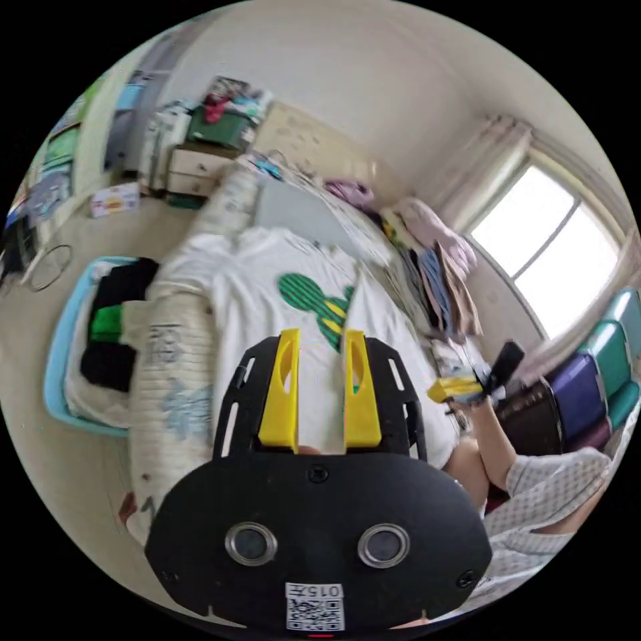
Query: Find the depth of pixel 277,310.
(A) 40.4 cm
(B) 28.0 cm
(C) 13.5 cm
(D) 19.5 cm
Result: A
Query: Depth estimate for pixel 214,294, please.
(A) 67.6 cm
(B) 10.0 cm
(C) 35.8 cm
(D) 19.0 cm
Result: C
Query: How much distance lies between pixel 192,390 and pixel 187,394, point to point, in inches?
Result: 0.4 in
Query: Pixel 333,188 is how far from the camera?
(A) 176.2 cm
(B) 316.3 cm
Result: A
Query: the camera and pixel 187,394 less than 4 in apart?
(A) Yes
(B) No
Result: B
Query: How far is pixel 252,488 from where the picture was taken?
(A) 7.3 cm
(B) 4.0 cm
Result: B
